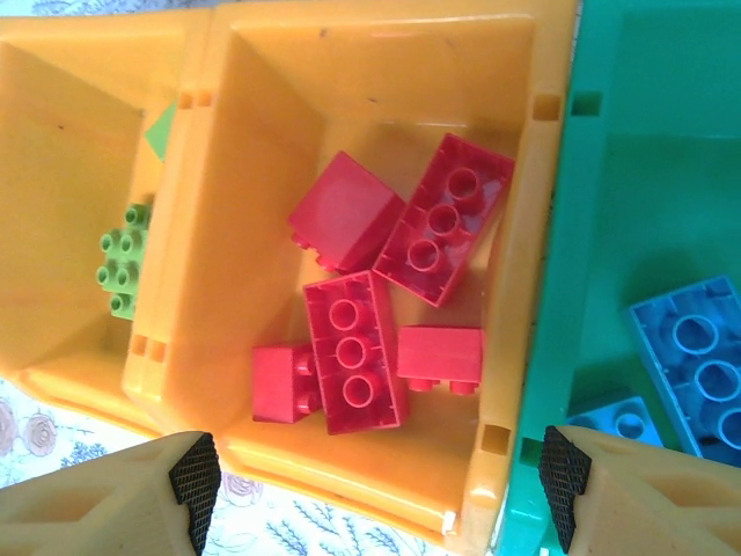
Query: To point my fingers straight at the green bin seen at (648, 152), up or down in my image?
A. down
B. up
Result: B
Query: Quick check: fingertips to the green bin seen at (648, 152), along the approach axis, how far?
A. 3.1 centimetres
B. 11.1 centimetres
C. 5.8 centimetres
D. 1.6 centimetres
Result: B
